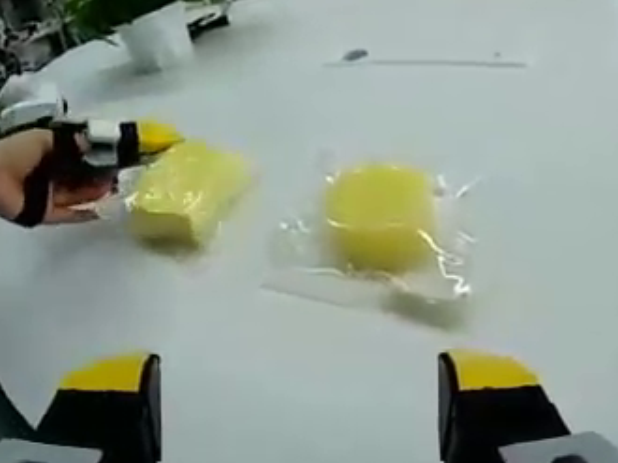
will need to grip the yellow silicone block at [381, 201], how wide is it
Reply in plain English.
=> I'd estimate 7.2 cm.
